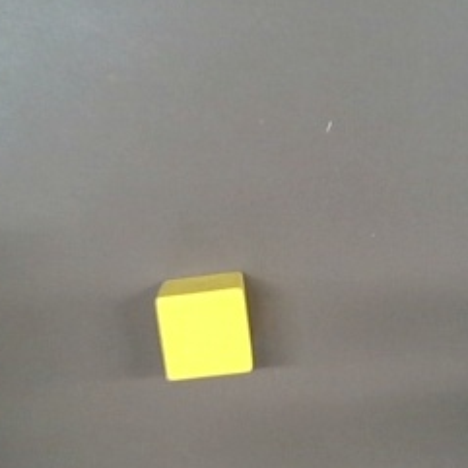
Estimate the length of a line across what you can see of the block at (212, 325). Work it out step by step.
Actual span ≈ 5.1 cm
Endpoints: (159, 331), (249, 322)
Span in the image = √((249 - 159)² + (331 - 322)²) = 90 px
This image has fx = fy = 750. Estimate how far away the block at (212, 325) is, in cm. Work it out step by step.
Distance from the camera = focal length · actual span / span in the image = 750 · 5.1 / 90 = 42.5 cm
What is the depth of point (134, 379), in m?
0.479
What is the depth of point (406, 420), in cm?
48.0
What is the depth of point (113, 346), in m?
0.474
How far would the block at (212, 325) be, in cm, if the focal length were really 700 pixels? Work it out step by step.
Distance from the camera = focal length · actual span / span in the image = 700 · 5.1 / 90 = 39.7 cm
